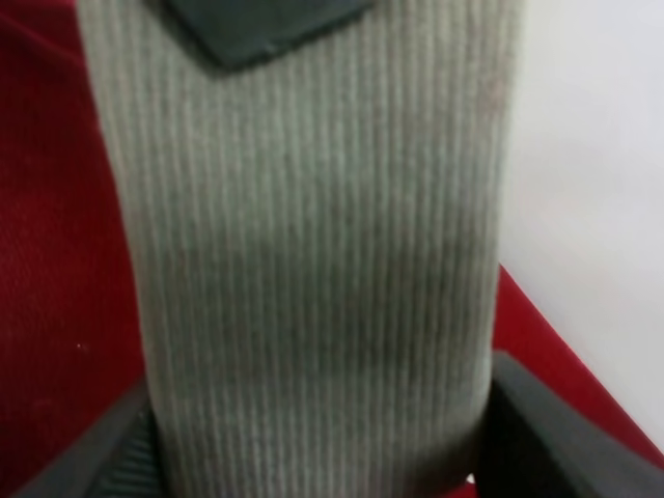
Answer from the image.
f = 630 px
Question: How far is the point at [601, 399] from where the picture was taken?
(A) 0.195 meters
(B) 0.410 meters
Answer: (B) 0.410 meters

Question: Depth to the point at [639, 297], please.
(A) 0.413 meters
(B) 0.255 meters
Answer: (A) 0.413 meters

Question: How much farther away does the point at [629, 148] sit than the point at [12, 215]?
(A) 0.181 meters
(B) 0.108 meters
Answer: (B) 0.108 meters

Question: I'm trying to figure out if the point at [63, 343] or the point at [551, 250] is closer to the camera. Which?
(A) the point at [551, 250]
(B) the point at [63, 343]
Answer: (B) the point at [63, 343]

